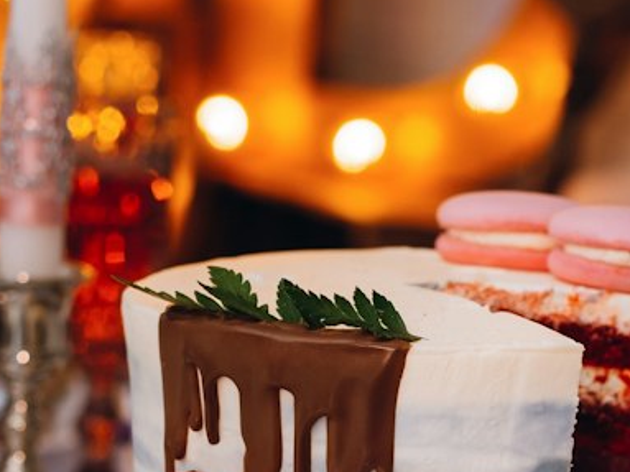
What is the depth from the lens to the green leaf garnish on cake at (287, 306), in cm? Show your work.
Opposite edges: (139, 282), (407, 327)
Actual size parallel to the image plane ≈ 9.3 cm
Apparent size = √((407 − 139)² + (327 − 282)²) = 272 px
Focal length ≈ 2200 px
Distance from the camera = focal length × actual size / apparent size = 2200 × 9.3 / 272 = 75.2 cm
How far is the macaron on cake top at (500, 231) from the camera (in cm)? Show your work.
Opposite edges: (438, 225), (550, 234)
Actual size parallel to the image plane ≈ 4.4 cm
Apparent size = √((550 − 438)² + (234 − 225)²) = 112 px
Distance from the camera = focal length × actual size / apparent size = 2200 × 4.4 / 112 = 86.4 cm
